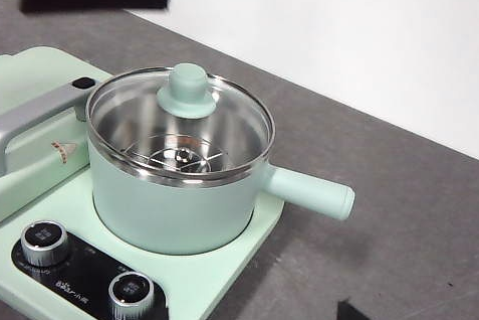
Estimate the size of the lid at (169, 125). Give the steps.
True span ≈ 15.3 cm
Edges: (90, 125), (273, 125)
Span in the image = 273 - 90 = 183 px
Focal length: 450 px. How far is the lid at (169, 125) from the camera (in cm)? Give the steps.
Depth = focal length × true span / span in the image = 450 × 15.3 / 183 = 37.6 cm
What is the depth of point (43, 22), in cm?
75.5
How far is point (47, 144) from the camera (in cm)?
40.7
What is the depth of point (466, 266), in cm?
53.2
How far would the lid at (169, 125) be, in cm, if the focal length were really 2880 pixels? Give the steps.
Depth = focal length × true span / span in the image = 2880 × 15.3 / 183 = 240.8 cm
